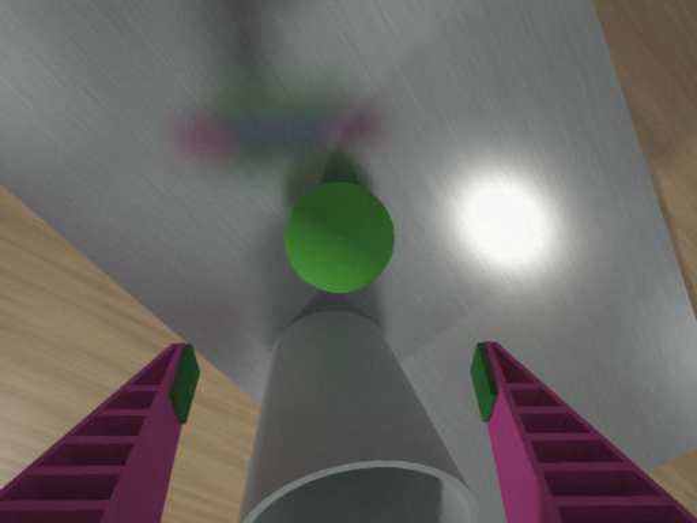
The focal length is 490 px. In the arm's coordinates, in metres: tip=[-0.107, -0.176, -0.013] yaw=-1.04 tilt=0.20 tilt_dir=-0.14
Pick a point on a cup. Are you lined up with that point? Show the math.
Cup: pixel (346, 425)
Going straight down, the gripper lands at: (318, 257)
Offset right in the picture: about 0.005 m
Offset up in the picture: about -0.042 m
Picture right, in the arm's axes = (cos(yaw), sin(yaw)) = (cos(-1.04), sin(-1.04)) = (0.506, -0.862)
Picture up, in the arm's axes = (-sin(yaw), cos(yaw)) = (0.862, 0.506)
Move = offset right * picture right + offset up * picture up = 0.005 * (0.506, -0.862) + (-0.042) * (0.862, 0.506) = (-0.034, -0.026) m
Target = tip + move = (-0.107, -0.176) + (-0.034, -0.026) = (-0.141, -0.202) m
Distance to move = sqrt((-0.034)^2 + (-0.026)^2) = 0.043 m
Lined up (within 0.02 m)? 0.043 >= 0.02, so no
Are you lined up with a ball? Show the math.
Ball: pixel (339, 237)
Going straight down, the gripper lands at: (318, 257)
Offset right in the picture: about 0.008 m
Offset up in the picture: about 0.007 m
Picture right, in the arm's axes = (cos(yaw), sin(yaw)) = (cos(-1.04), sin(-1.04)) = (0.506, -0.862)
Picture up, in the arm's axes = (-sin(yaw), cos(yaw)) = (0.862, 0.506)
Move = offset right * picture right + offset up * picture up = 0.008 * (0.506, -0.862) + 0.007 * (0.862, 0.506) = (0.010, -0.003) m
Target = tip + move = (-0.107, -0.176) + (0.010, -0.003) = (-0.097, -0.179) m
Distance to move = sqrt(0.010^2 + (-0.003)^2) = 0.010 m
Lined up (within 0.02 m)? 0.010 < 0.02, so yes
